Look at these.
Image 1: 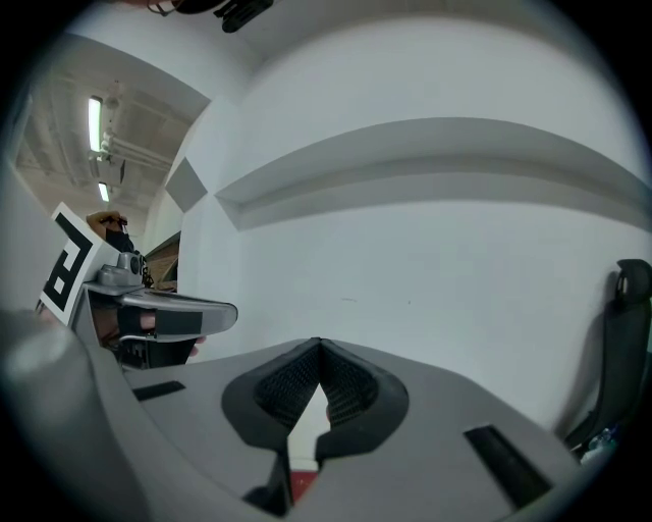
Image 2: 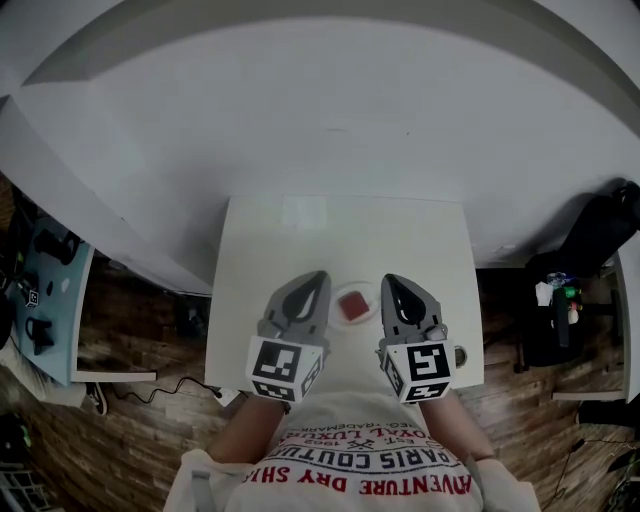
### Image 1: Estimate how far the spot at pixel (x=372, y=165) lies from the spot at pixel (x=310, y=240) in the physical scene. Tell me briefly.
Best guess: 12.9 inches.

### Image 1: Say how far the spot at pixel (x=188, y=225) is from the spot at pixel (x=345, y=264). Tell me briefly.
That's roughly 32.8 inches.

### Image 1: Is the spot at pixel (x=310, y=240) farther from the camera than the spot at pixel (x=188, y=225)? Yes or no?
no

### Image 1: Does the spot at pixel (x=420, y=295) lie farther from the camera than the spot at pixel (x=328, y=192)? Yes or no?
no

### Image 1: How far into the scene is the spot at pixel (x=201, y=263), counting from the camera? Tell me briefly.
Roughly 21.9 inches.

